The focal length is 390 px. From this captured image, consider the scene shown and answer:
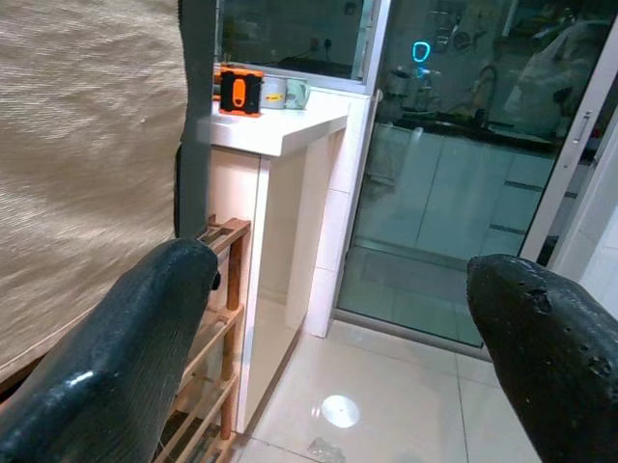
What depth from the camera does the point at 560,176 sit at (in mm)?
1123

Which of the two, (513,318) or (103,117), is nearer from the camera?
(513,318)

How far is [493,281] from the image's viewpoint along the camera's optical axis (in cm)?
8.5

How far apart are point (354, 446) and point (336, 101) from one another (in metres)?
0.87

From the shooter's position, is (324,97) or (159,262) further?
(324,97)

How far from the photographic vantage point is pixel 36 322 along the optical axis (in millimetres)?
303

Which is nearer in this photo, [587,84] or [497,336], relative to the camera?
[497,336]

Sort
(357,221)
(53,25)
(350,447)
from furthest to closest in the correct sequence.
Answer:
(357,221) > (350,447) > (53,25)

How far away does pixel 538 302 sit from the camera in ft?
0.24

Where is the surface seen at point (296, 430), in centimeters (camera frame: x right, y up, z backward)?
(-2.9, -51.3, -97.6)

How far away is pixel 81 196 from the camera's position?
0.32 m

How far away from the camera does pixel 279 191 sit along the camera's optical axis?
0.73 meters

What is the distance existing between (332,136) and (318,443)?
764mm

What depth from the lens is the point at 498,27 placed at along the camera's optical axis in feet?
3.57

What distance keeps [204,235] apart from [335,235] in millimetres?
599

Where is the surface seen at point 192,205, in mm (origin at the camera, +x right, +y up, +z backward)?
(-154, 27, -520)

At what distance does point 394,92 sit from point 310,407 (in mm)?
930

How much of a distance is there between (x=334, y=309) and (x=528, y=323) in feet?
4.26

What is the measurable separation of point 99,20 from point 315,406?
99.7 centimetres

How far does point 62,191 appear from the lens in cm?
30.1

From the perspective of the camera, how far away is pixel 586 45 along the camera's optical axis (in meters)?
1.06

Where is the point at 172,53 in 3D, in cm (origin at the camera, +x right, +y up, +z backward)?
(-13.4, 17.0, -38.5)

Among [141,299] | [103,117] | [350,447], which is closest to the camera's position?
[141,299]
